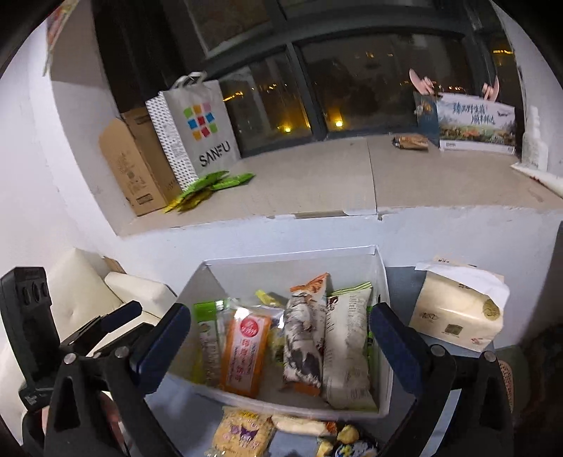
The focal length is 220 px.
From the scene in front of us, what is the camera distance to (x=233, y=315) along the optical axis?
28.2 centimetres

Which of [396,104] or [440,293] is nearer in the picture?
[440,293]

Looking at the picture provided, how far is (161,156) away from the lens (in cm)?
65.6

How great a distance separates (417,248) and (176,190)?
30.47 inches

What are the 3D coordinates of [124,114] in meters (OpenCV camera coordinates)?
(-0.513, -0.433, 0.495)

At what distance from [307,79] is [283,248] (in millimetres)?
651

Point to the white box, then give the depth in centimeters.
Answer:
[384, 281], 22.1 centimeters

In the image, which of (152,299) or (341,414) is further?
(152,299)

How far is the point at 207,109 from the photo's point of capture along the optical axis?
2.314 feet

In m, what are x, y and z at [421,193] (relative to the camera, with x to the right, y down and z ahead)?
(0.247, -0.084, 0.305)

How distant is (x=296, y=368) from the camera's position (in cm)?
23.5

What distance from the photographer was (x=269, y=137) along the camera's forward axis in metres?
0.86

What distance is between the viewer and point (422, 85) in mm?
436

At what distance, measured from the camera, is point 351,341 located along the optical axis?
0.792 feet

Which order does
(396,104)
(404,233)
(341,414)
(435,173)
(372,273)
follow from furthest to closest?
(396,104) > (435,173) > (404,233) > (372,273) > (341,414)

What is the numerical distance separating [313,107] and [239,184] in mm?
424

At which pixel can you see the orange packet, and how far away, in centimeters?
[243,352], 26.0 centimeters

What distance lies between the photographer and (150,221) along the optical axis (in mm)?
664

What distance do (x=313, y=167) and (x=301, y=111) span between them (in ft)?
1.21
